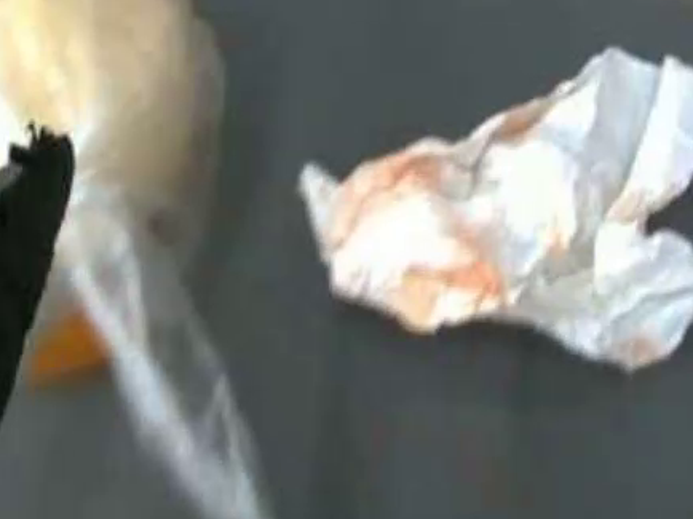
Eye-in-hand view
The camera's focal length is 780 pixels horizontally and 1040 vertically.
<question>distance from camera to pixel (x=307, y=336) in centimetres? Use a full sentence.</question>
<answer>The distance from the camera to pixel (x=307, y=336) is 21 cm.</answer>
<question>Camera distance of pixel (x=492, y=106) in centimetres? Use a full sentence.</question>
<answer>Looking through the camera, pixel (x=492, y=106) is about 24 cm away.</answer>
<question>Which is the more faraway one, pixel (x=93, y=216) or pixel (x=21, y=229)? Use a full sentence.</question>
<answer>Between pixel (x=93, y=216) and pixel (x=21, y=229), the object deeper in the scene is pixel (x=93, y=216).</answer>
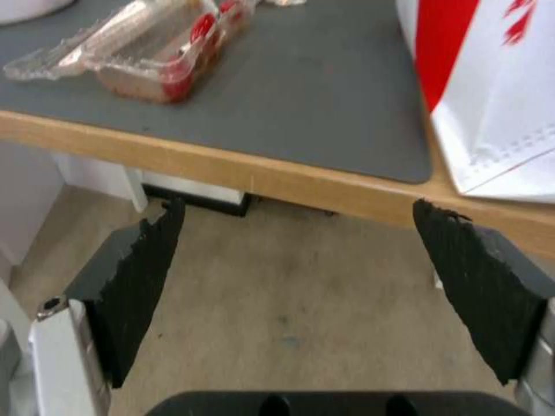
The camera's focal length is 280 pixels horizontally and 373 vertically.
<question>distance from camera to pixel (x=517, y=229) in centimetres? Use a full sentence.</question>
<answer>The distance from the camera to pixel (x=517, y=229) is 18 cm.</answer>
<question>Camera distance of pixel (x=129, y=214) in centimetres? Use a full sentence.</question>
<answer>Looking through the camera, pixel (x=129, y=214) is about 128 cm away.</answer>
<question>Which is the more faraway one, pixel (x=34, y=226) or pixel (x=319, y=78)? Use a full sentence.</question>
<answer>Between pixel (x=34, y=226) and pixel (x=319, y=78), the object deeper in the scene is pixel (x=34, y=226).</answer>
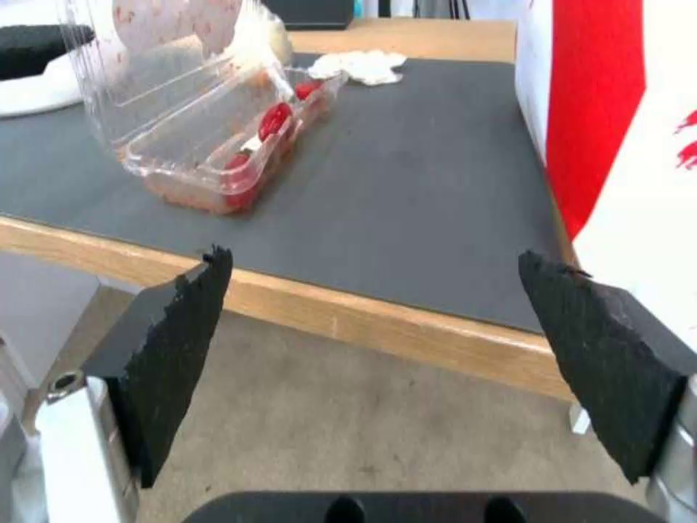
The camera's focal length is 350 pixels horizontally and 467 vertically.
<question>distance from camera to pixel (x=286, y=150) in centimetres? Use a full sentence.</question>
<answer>The distance from the camera to pixel (x=286, y=150) is 30 cm.</answer>
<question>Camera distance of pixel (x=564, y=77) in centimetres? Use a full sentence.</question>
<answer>Looking through the camera, pixel (x=564, y=77) is about 18 cm away.</answer>
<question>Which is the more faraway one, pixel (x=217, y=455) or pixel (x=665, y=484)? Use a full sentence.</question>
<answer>Between pixel (x=217, y=455) and pixel (x=665, y=484), the object deeper in the scene is pixel (x=217, y=455).</answer>
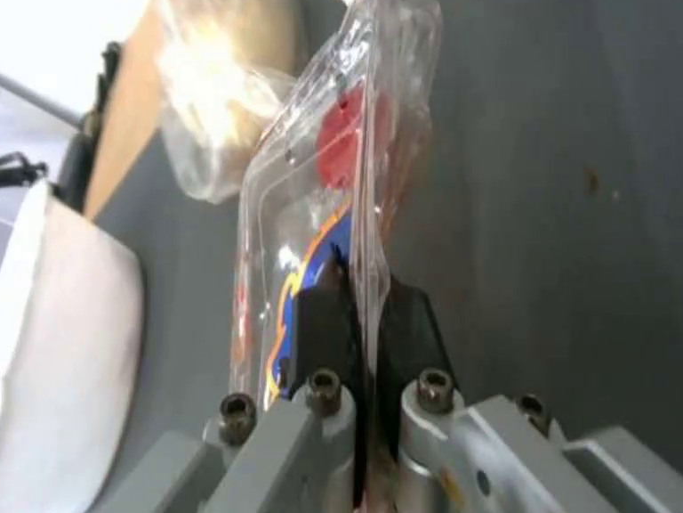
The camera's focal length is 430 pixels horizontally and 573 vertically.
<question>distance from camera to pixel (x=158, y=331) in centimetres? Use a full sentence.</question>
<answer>The distance from the camera to pixel (x=158, y=331) is 33 cm.</answer>
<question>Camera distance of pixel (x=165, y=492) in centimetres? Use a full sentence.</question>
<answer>Looking through the camera, pixel (x=165, y=492) is about 7 cm away.</answer>
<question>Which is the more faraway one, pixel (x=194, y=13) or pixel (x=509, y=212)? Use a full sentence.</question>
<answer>Between pixel (x=194, y=13) and pixel (x=509, y=212), the object deeper in the scene is pixel (x=194, y=13).</answer>
